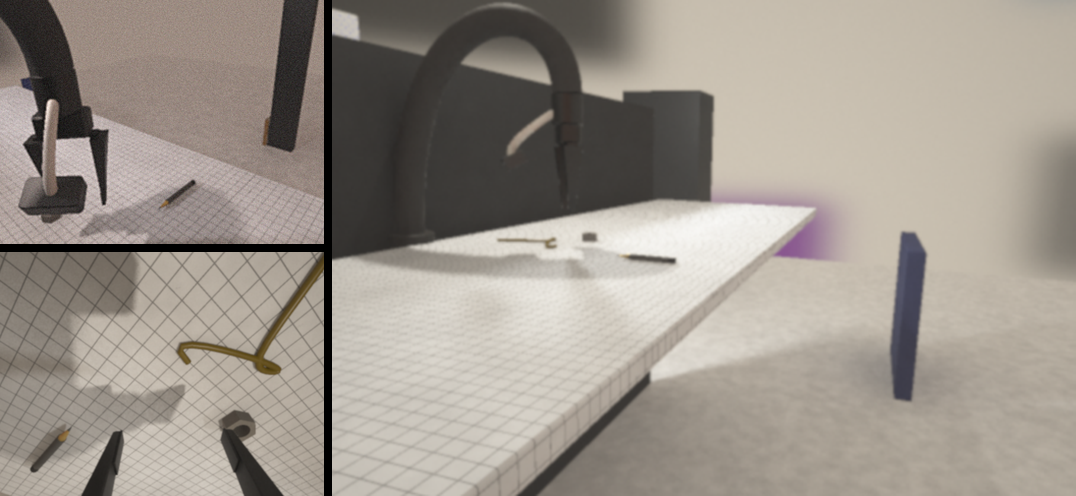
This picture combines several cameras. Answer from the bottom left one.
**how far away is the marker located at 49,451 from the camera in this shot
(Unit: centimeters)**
21.8 cm

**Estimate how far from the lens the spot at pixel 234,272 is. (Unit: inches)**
5.4 in

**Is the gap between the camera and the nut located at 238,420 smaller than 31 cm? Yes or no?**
Yes

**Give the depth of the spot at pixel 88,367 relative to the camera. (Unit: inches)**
6.9 in

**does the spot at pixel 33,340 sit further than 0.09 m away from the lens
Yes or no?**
Yes

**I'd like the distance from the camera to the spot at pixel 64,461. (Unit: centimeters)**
24.7 cm

